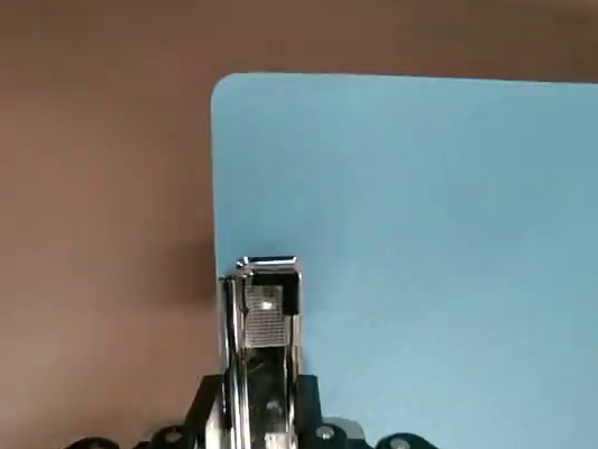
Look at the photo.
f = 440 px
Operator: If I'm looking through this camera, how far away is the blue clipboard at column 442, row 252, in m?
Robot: roughly 0.149 metres
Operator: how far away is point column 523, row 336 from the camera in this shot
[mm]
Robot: roughly 155 millimetres
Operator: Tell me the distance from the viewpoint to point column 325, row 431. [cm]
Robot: roughly 10.7 centimetres
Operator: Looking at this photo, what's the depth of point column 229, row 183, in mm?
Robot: roughly 140 millimetres
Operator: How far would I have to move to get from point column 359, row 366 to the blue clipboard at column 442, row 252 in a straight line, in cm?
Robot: roughly 4.9 centimetres
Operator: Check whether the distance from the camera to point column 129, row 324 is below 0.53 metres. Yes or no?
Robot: yes
